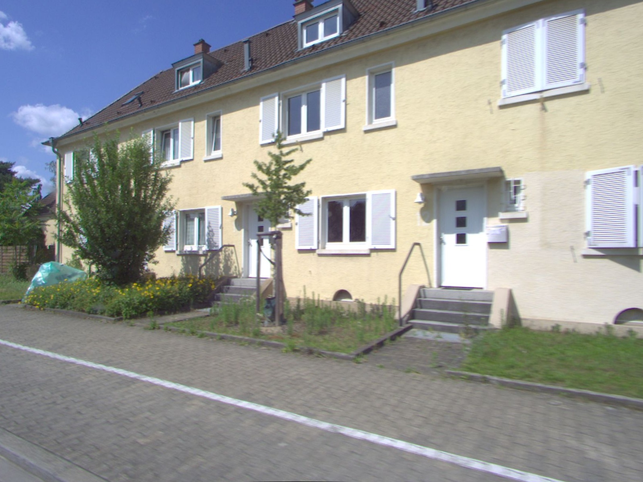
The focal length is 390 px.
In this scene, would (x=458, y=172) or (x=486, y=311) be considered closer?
(x=486, y=311)

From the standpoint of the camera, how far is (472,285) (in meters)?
8.62

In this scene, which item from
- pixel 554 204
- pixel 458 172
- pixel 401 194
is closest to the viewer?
pixel 554 204

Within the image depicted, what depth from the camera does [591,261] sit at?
744 centimetres

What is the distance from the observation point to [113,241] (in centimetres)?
966

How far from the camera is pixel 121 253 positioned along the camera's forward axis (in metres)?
10.1

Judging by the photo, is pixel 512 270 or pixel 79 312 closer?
pixel 512 270

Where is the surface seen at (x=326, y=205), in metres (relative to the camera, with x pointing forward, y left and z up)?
(10.47, -0.12, 0.89)

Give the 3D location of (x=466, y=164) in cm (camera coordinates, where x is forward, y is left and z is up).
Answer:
(857, -305, 155)

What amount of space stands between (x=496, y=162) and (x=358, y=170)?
3.07 meters

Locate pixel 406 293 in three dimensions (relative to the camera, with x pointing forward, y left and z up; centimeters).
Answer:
(895, -189, -112)

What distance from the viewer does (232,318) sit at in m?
7.80

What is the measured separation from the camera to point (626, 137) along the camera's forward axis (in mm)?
7292

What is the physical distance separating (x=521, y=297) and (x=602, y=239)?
166 cm

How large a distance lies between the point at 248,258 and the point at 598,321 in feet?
27.6

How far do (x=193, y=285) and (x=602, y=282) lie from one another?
8.97 meters

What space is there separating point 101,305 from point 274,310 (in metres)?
4.35

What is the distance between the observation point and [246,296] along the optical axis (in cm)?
984

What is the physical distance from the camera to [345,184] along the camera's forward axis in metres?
10.00

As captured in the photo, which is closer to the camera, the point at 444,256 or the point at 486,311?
the point at 486,311

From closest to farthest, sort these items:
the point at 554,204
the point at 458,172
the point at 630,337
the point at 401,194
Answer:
1. the point at 630,337
2. the point at 554,204
3. the point at 458,172
4. the point at 401,194

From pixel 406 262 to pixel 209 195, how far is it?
7.02 m

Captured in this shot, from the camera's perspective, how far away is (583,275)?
7.50 m
